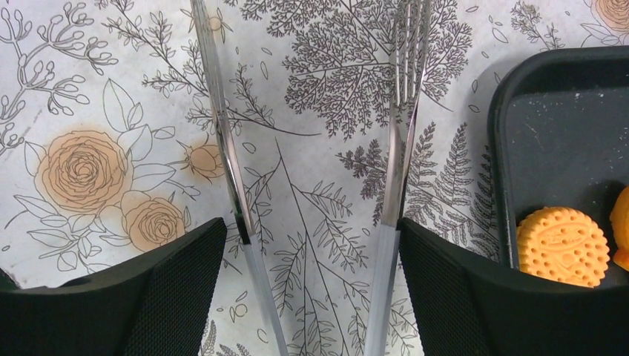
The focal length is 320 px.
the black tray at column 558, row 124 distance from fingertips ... 146 mm
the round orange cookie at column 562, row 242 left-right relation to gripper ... right
